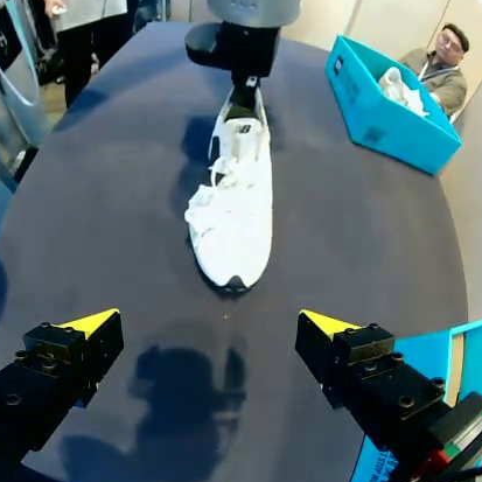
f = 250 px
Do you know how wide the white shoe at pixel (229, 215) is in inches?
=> Roughly 3.6 in
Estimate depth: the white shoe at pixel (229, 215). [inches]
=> Roughly 11.1 in
